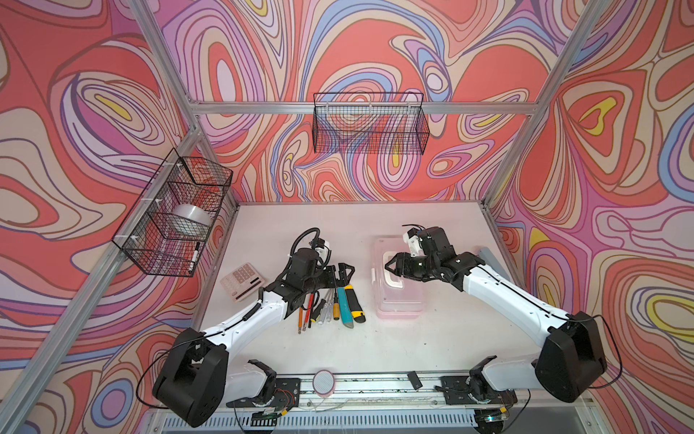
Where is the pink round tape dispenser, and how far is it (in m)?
(324, 383), 0.715 m
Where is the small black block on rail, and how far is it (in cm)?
(416, 383), 76.4 cm
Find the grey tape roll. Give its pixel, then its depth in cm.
(189, 212), 75.5 cm
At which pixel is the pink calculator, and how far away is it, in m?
(243, 281), 0.951 m
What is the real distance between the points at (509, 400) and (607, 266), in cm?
44.2
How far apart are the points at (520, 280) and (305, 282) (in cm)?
86.2
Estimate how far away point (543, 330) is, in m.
0.44
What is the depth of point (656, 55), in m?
0.58
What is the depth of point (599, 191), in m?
0.70
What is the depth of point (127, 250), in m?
0.62
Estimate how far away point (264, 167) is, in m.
1.13
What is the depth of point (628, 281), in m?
0.64
